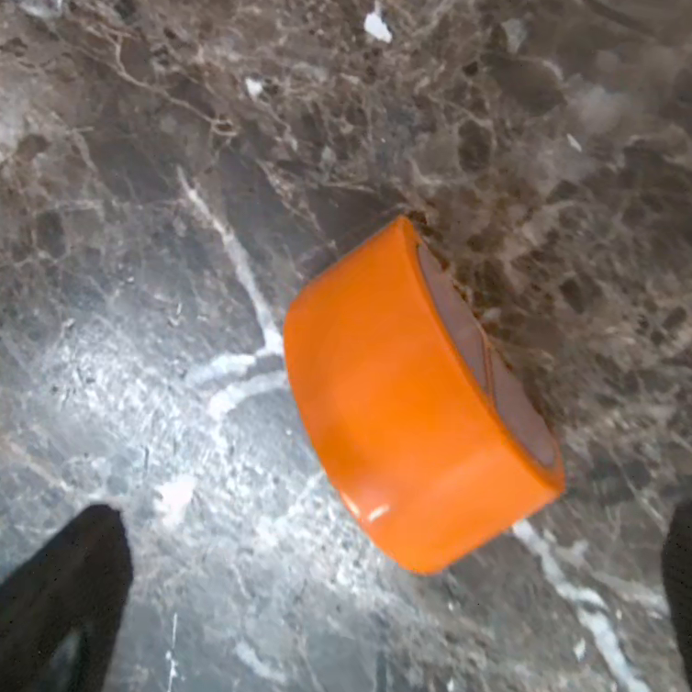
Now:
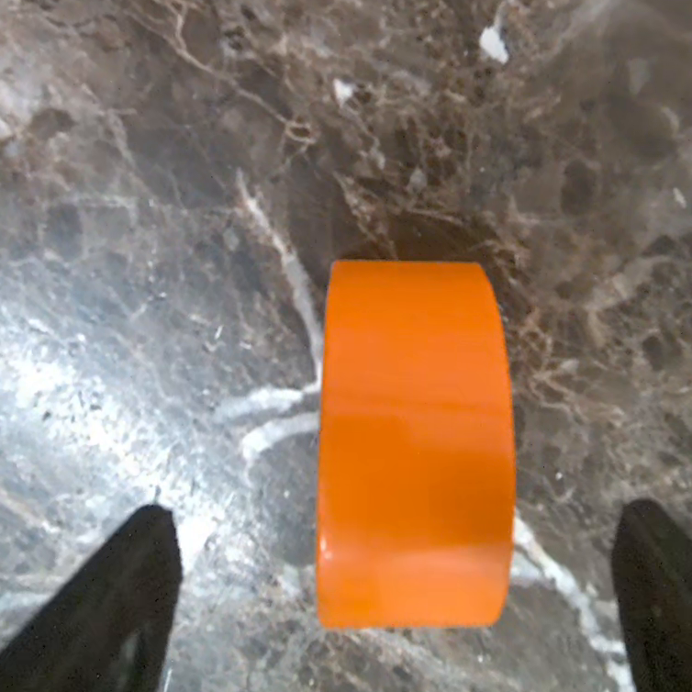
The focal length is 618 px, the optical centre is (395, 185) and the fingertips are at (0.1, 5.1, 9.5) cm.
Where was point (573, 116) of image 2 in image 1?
[458, 80]
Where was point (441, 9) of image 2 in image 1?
[327, 4]
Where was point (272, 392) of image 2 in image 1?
[229, 358]
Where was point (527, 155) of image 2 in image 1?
[422, 122]
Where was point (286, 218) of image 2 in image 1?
[222, 203]
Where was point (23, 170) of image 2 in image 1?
[16, 187]
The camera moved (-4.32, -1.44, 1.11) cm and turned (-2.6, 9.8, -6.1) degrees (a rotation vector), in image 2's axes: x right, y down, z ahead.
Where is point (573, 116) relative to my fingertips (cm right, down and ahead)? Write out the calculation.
Same point in image 1: (458, 80)
Lens distortion: small
Corrected for the turn = (458, 80) rotated by (2.6, -9.8, 6.1) degrees = (365, 53)
Parallax in x = 365 - 573 = -208 px
Pixels from centre = 365 - 395 = -30 px
Depth = (focal length × move right - pixels from centre × move ahead) / parallax = (618 × (-4.32) - (-30) × 1.11) / (-208) = (-2669.76 - (-33.3)) / (-208) = -2636.46 / (-208) = 12.7 cm
Right of the camera = (x - centre x) × depth / focal length = (573 - 395) × 12.7 / 618 = 3.7 cm
Down from the camera = (y - centre y) × depth / focal length = (116 - 185) × 12.7 / 618 = -1.4 cm
From the fingertips = (right, down, depth) - fingertips = (3.7, -1.4, 12.7) - (0.1, 5.1, 9.5) = (3.6, -6.5, 3.2) cm
Would closing now pinch that exact spot? no
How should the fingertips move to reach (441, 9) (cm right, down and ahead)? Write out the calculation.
Same point in image 1: (327, 4)
Lens distortion: small
Corrected for the turn = (327, 4) rotated by (2.6, -9.8, 6.1) degrees = (238, -46)
Parallax in x = 238 - 441 = -203 px
Pixels from centre = 238 - 395 = -157 px
Depth = (focal length × move right - pixels from centre × move ahead) / parallax = (618 × (-4.32) - (-157) × 1.11) / (-203) = (-2669.76 - (-174.27)) / (-203) = -2495.49 / (-203) = 12.3 cm
Right of the camera ≈ 0.9 cm
Down from the camera ≈ -3.3 cm
From the fingertips = (right, down, depth) - fingertips = (0.9, -3.3, 12.3) - (0.1, 5.1, 9.5) = (0.8, -8.4, 2.8) cm
Would closing now pinch that exact spot? no
